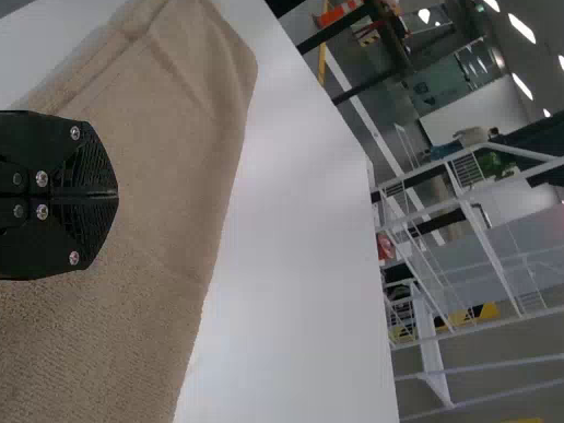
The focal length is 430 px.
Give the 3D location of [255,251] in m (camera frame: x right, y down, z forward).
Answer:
(-0.027, 0.040, 0.433)

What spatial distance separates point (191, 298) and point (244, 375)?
0.269 ft

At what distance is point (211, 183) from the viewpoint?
1.274 feet

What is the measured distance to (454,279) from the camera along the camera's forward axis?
246.1 centimetres

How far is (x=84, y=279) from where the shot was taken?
24.5 centimetres

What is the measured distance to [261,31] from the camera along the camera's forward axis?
0.744m

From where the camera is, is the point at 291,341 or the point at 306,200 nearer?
the point at 291,341

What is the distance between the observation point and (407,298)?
2182 mm

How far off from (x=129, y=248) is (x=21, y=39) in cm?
16.2

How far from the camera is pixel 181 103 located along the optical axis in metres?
0.404

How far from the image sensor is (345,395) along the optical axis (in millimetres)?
473

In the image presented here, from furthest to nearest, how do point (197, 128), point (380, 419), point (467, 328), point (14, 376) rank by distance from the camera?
point (467, 328)
point (380, 419)
point (197, 128)
point (14, 376)

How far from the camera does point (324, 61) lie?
4748mm

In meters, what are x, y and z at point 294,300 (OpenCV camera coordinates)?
(0.013, 0.093, 0.461)

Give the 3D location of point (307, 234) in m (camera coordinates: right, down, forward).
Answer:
(0.032, 0.029, 0.561)

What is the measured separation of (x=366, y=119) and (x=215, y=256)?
5710 millimetres

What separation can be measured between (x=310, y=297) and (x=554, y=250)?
84.83 inches

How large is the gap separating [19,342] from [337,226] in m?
0.510

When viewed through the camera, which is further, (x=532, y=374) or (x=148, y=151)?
(x=532, y=374)

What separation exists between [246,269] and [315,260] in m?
0.159

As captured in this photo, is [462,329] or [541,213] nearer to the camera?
[462,329]

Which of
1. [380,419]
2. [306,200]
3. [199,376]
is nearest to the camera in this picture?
[199,376]

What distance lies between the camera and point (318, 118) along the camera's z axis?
32.71 inches
